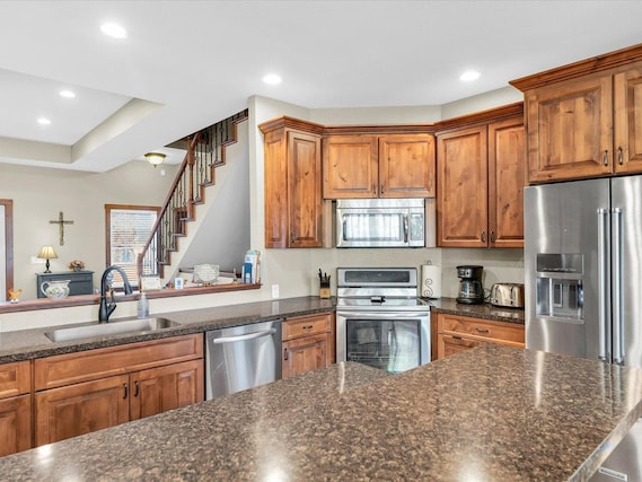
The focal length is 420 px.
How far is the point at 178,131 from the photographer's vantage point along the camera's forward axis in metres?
4.63

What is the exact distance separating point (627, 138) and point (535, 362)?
173 cm

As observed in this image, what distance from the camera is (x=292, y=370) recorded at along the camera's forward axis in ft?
10.1

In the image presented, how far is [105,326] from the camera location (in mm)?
2717

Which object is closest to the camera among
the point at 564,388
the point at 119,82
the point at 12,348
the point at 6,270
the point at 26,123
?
the point at 564,388

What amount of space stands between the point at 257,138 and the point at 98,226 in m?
5.14

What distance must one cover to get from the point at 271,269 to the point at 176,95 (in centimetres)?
169

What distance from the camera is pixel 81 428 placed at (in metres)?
2.18

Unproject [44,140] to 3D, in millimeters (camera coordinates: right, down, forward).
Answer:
(-3936, -1429, 5905)

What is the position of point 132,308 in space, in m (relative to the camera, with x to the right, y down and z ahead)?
(-1.32, 0.48, 2.92)

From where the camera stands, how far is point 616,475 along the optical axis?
7.48 ft

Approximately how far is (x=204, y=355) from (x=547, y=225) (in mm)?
2286

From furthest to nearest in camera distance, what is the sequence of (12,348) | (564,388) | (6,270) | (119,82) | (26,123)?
(6,270), (26,123), (119,82), (12,348), (564,388)

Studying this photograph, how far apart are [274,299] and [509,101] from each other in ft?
8.36

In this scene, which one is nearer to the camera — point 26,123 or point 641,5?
point 641,5

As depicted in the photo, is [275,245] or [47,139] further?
[47,139]

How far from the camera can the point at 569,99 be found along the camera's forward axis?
2.59m

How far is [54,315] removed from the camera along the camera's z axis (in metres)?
2.62

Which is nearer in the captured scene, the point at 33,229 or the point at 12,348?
the point at 12,348

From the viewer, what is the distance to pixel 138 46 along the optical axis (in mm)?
2674

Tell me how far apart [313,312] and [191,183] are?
2926 millimetres

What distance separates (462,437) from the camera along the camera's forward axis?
2.72 ft

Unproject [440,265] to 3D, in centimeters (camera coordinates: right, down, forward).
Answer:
(111, 23, 393)
